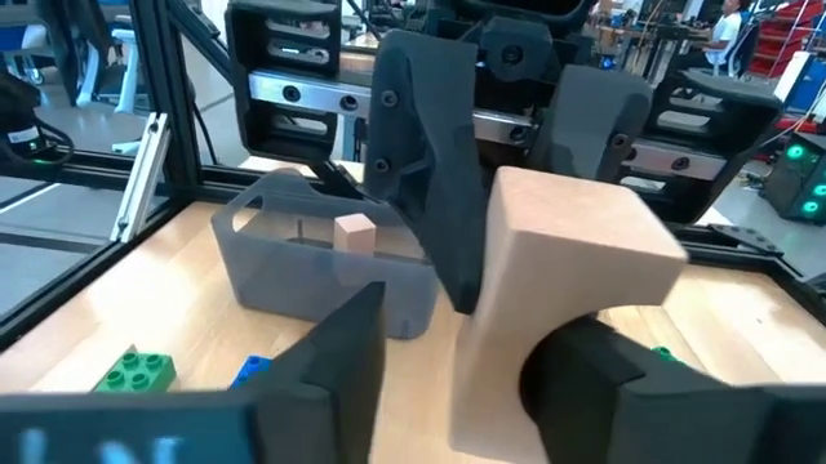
The gap from the gripper tips to the block near <568, 272> is around 1.6 inches.
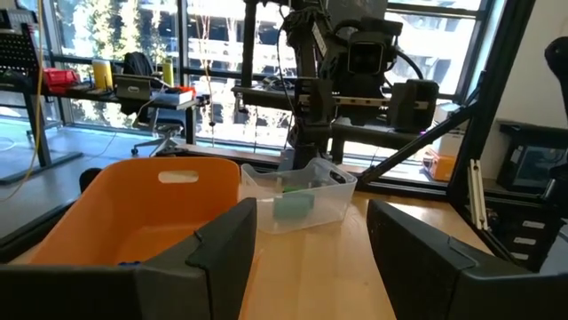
The gap from the gripper tips to the bin near <133, 213> is around 16.8 inches.
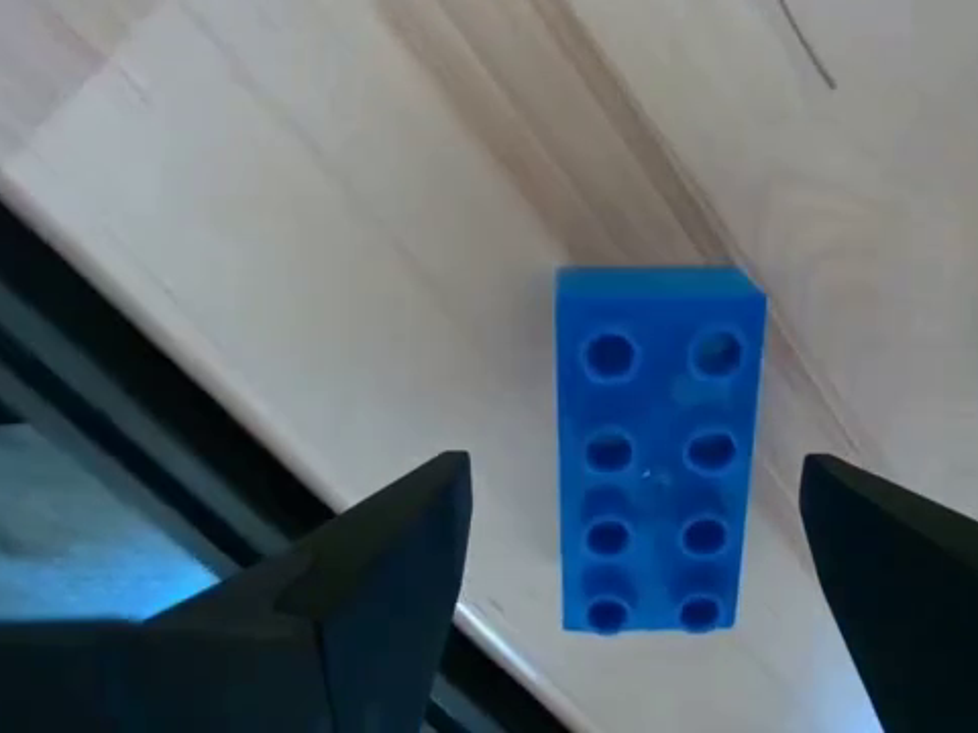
The gap from the gripper tips to the blue block near <655, 453> is around 0.3 inches.
